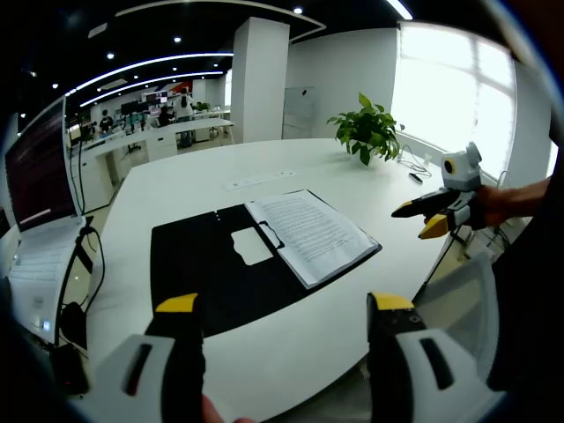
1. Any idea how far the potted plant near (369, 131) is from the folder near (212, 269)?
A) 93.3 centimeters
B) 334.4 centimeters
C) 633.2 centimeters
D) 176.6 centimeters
A
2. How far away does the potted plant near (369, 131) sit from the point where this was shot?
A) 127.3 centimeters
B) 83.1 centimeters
B
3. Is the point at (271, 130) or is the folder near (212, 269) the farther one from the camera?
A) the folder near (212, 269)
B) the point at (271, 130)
B
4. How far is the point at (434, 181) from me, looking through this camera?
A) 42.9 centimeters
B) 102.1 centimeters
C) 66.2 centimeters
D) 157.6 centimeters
B
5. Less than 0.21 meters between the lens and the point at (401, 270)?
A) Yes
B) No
B
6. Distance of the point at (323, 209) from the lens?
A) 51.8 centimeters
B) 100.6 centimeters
A
